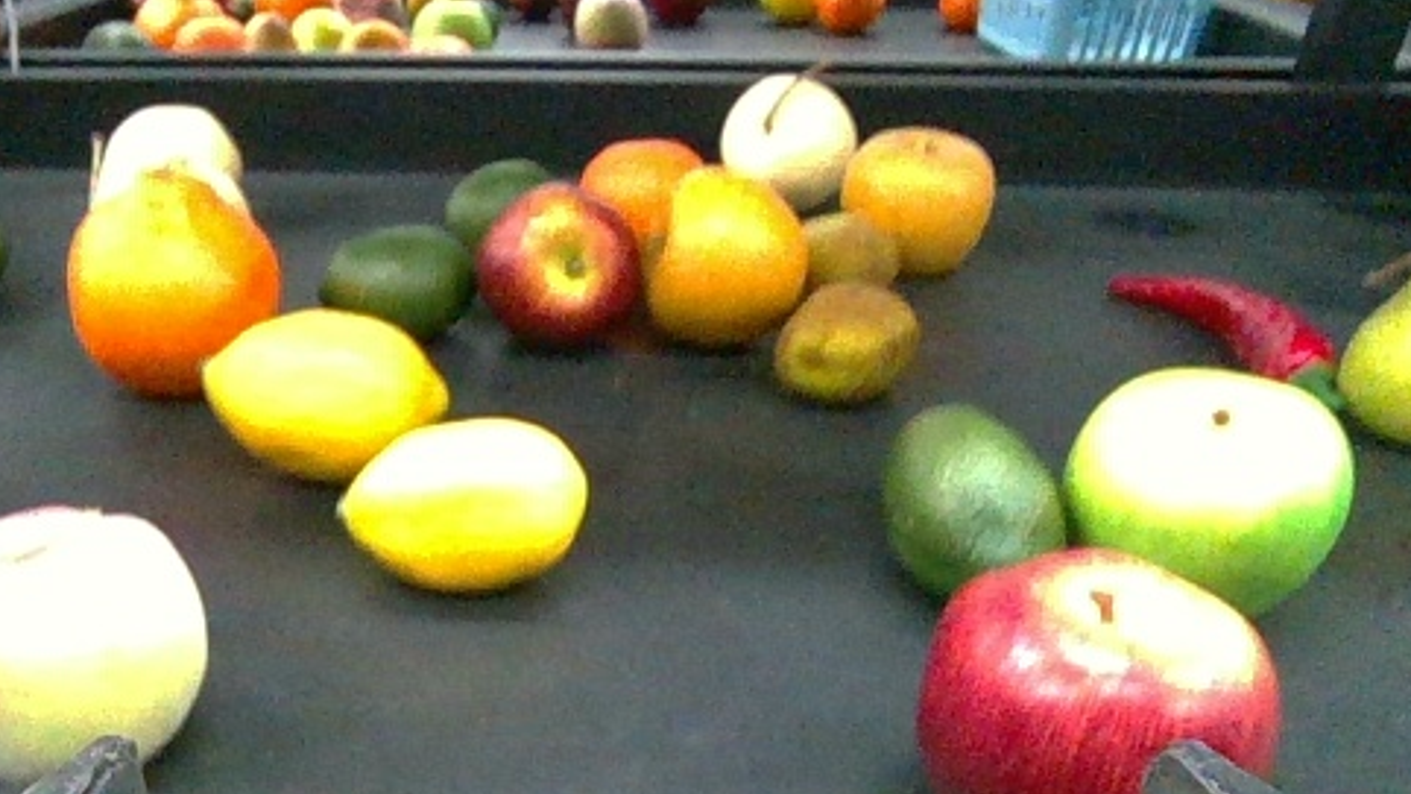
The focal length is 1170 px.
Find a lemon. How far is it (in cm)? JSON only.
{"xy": [466, 502], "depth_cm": 38.3}
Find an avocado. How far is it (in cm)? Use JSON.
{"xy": [964, 493], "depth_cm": 38.0}
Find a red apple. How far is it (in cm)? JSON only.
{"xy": [1093, 681], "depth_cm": 25.1}
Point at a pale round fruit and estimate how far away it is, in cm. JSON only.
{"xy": [48, 640], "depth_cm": 28.2}
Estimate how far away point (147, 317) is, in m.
0.50
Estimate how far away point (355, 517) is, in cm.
39.7
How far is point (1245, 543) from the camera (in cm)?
35.6
